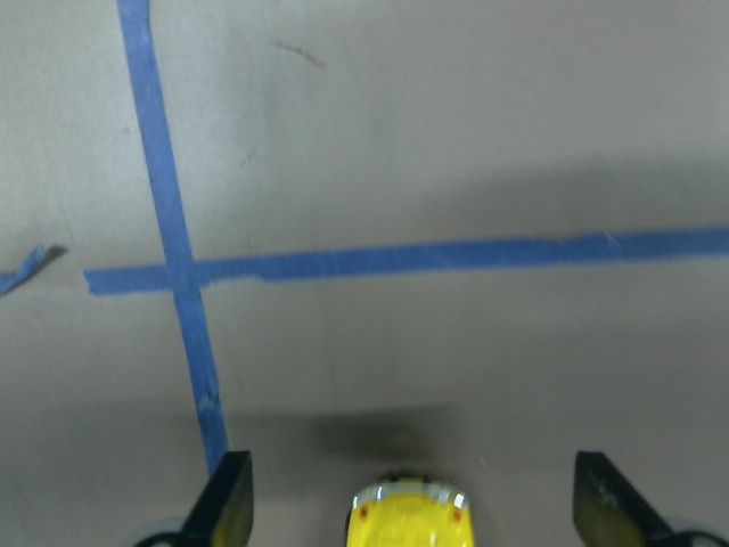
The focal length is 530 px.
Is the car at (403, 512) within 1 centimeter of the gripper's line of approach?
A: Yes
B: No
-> B
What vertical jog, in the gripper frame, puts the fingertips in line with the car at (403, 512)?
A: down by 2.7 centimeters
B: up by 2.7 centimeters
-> A
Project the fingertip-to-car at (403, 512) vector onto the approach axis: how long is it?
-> 1.9 centimeters.
